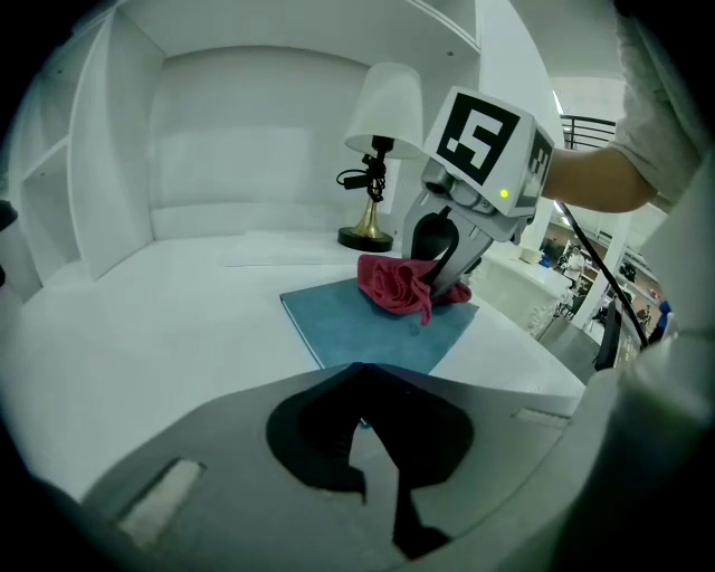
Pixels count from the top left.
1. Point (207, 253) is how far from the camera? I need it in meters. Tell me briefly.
Point (207, 253) is at a depth of 0.253 m.
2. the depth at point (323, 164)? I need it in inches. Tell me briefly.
Point (323, 164) sits 15.0 in from the camera.
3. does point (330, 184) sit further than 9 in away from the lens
Yes
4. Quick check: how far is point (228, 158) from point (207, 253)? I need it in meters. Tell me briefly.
The segment joining point (228, 158) and point (207, 253) has a length of 0.248 m.
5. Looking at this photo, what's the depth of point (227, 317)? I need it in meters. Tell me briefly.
From the lens, point (227, 317) is about 0.140 m away.
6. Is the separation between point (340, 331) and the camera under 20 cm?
Yes
